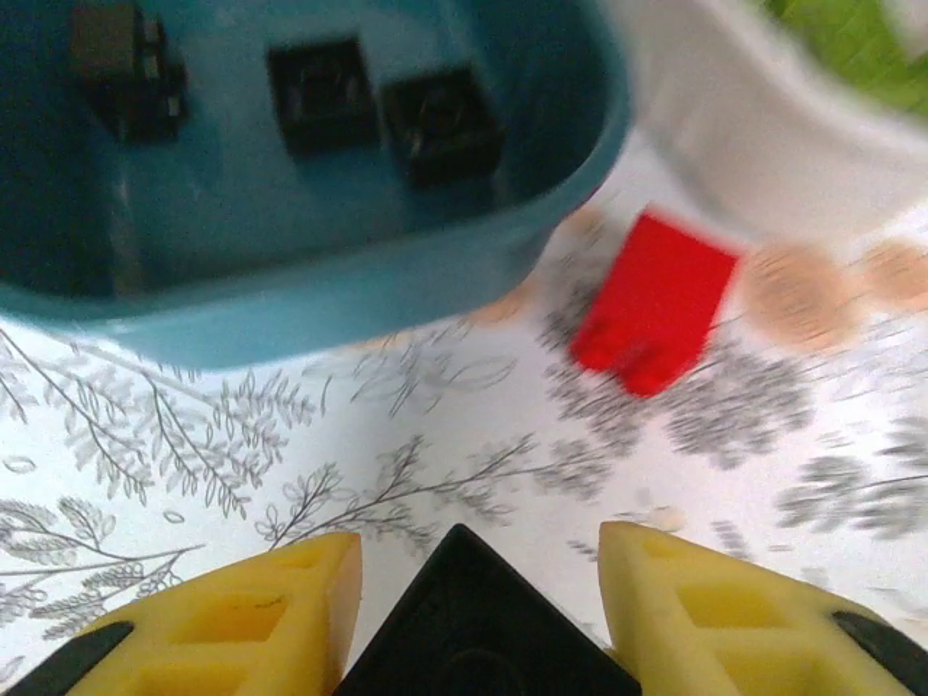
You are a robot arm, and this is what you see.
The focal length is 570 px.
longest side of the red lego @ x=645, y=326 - 5cm
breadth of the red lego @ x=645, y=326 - 3cm
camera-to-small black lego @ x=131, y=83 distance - 17cm
